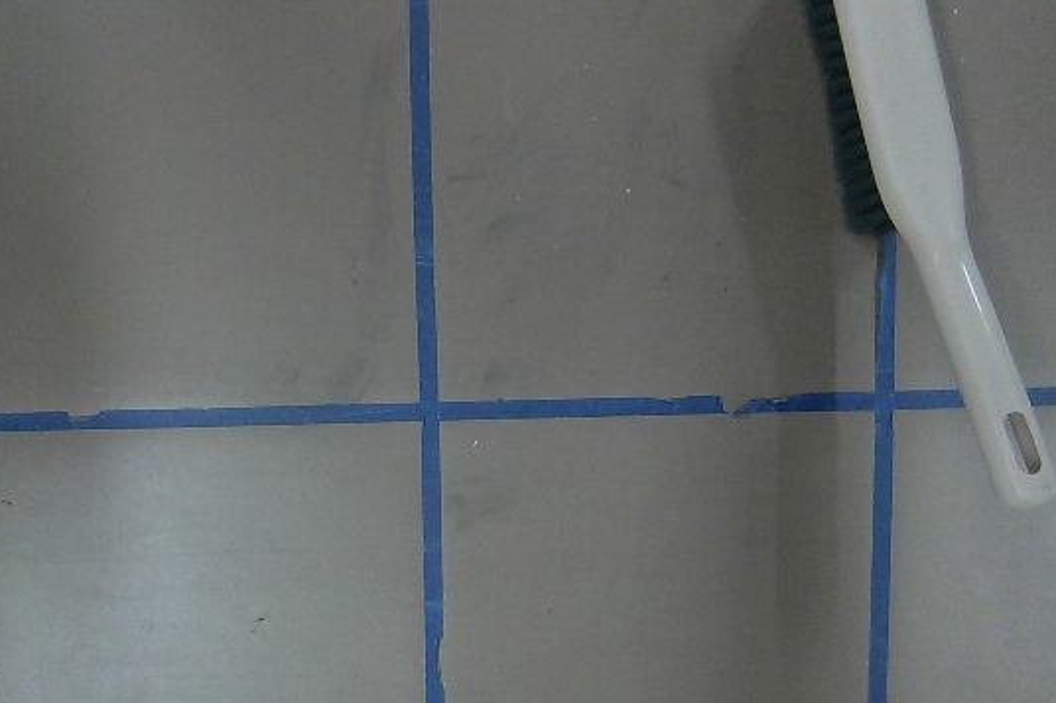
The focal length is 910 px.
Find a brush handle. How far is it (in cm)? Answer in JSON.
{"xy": [991, 390], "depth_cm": 39.8}
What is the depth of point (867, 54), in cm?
41.2
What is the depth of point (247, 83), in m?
0.465
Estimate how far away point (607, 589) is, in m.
0.489
